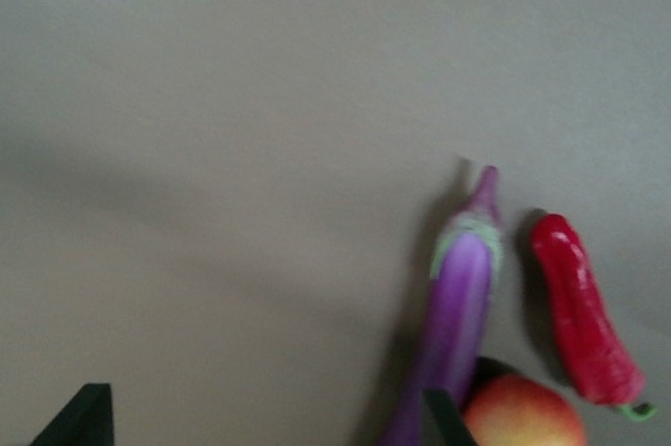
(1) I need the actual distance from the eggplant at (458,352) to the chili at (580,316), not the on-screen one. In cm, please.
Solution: about 8 cm
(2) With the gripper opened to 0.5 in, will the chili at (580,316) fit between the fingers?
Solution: no
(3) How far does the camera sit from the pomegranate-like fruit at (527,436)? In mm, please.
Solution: about 307 mm
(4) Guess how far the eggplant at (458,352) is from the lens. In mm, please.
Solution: about 322 mm
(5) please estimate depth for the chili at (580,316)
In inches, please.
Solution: about 13 in
